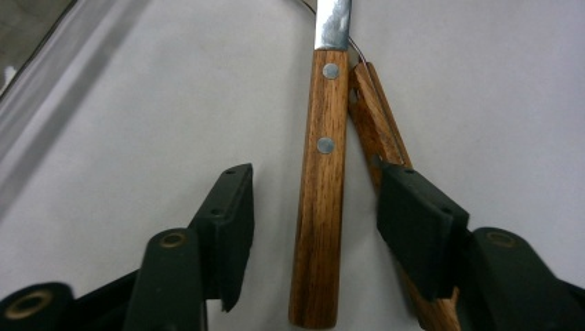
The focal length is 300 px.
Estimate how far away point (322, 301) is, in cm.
9.8
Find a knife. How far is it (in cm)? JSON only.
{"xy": [318, 193], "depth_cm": 10.2}
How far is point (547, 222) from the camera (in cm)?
11.7
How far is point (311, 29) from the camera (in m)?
0.13
